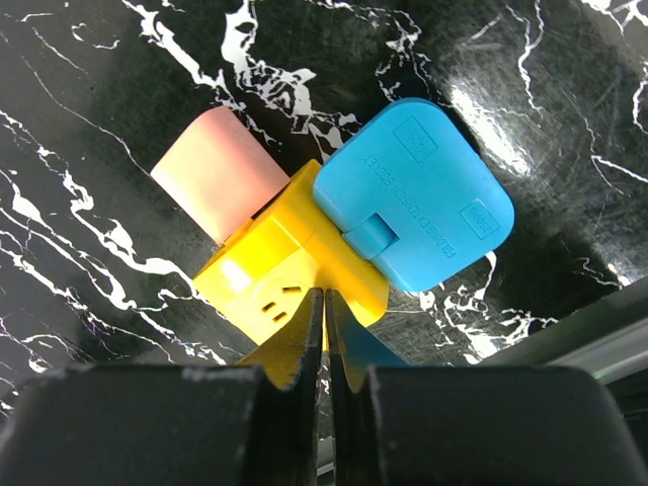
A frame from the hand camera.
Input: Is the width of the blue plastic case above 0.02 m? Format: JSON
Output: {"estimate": true}
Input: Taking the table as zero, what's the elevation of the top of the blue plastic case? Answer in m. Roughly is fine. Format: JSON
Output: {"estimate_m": 0.05}
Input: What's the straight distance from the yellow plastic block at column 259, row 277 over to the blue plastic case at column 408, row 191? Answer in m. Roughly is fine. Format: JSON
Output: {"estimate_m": 0.06}
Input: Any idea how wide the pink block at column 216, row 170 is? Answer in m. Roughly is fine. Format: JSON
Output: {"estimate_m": 0.04}
